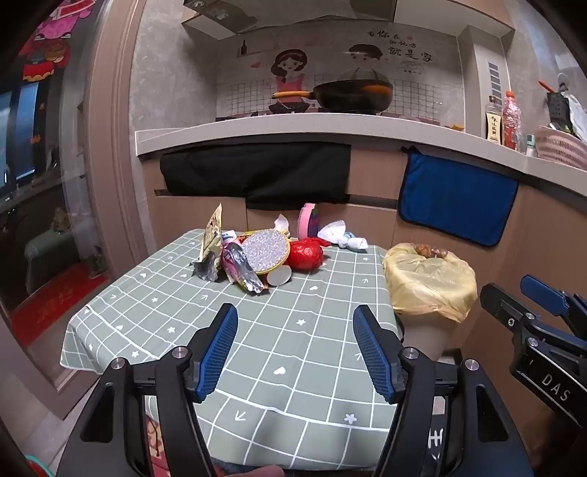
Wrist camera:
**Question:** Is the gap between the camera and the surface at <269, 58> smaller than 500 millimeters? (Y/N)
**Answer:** N

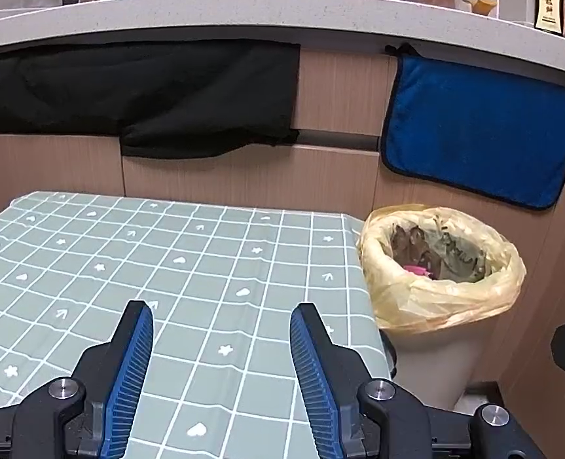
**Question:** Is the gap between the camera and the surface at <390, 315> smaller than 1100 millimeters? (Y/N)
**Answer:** Y

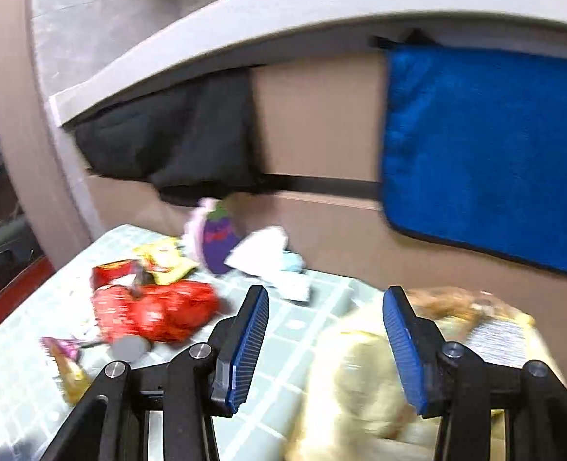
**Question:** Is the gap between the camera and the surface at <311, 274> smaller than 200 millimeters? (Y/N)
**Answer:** N

